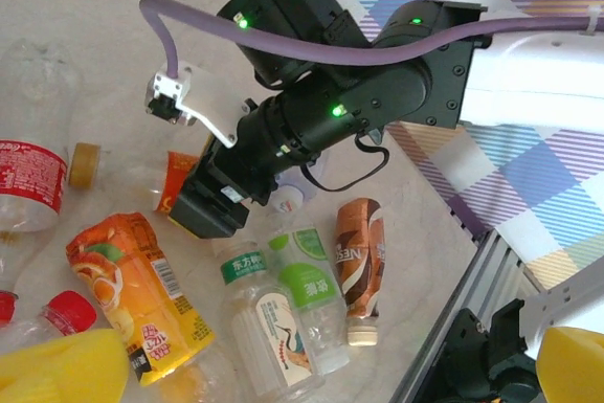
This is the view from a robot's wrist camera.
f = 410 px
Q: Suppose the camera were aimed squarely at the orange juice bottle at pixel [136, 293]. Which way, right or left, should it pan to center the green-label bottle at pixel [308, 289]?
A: right
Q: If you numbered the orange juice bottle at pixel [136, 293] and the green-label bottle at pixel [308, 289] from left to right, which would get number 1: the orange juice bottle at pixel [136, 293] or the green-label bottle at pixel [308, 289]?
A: the orange juice bottle
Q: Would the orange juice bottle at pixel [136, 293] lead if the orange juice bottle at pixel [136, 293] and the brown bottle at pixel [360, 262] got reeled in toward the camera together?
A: yes
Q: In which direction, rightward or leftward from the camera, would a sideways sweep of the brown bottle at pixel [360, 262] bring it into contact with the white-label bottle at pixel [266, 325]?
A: leftward
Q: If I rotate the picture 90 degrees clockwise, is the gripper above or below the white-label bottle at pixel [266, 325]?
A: below
